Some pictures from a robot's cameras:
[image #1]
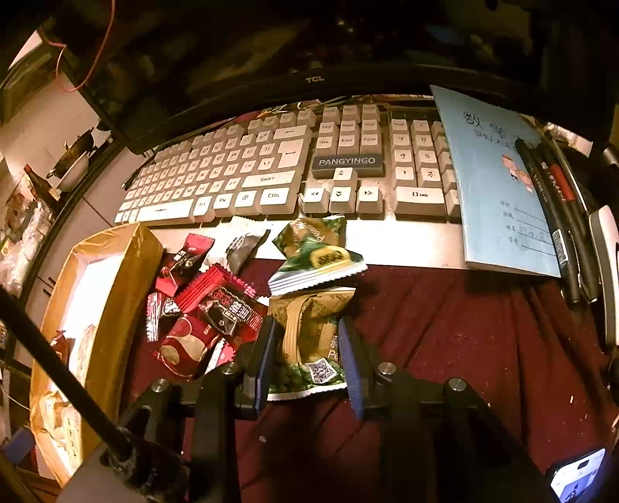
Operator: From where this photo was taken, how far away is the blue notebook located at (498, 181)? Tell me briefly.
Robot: Roughly 110 millimetres from the viewpoint.
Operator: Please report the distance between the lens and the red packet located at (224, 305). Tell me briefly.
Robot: The depth is 124 millimetres.
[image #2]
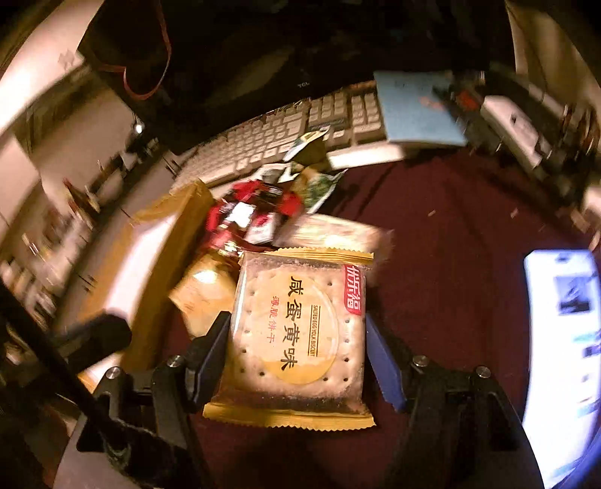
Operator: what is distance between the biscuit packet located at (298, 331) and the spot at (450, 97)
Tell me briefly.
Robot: Estimated: 313 millimetres.
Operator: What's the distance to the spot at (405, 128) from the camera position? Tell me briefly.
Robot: I'd estimate 198 millimetres.
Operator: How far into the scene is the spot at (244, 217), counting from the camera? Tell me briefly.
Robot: Close to 235 millimetres.
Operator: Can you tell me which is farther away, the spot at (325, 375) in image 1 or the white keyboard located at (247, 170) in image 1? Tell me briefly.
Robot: That's the white keyboard located at (247, 170) in image 1.
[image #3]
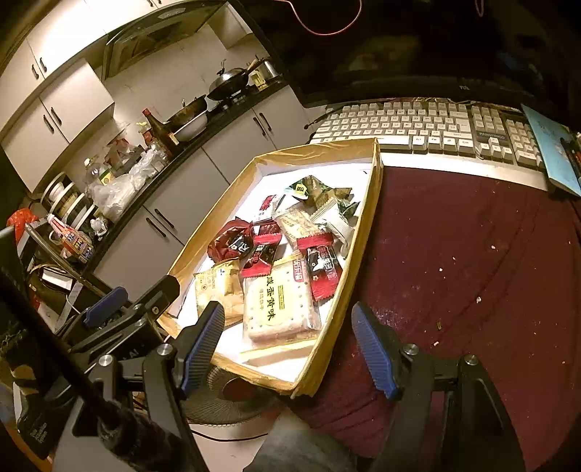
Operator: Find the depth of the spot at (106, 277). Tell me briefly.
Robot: 711 millimetres or so.
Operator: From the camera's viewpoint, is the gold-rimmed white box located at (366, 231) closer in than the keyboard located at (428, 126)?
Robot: Yes.
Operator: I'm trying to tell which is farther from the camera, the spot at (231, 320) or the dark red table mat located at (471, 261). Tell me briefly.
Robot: I'd go with the spot at (231, 320).
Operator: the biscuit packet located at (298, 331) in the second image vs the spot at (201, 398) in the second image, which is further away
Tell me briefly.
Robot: The biscuit packet located at (298, 331) in the second image.
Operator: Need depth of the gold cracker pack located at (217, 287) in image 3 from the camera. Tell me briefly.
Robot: About 222 millimetres from the camera.
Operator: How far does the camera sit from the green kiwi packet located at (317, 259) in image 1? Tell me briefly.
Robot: Roughly 123 millimetres from the viewpoint.
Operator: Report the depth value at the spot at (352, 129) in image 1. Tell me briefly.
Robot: It's about 171 millimetres away.
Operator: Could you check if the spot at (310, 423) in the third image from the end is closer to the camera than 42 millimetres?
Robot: No.
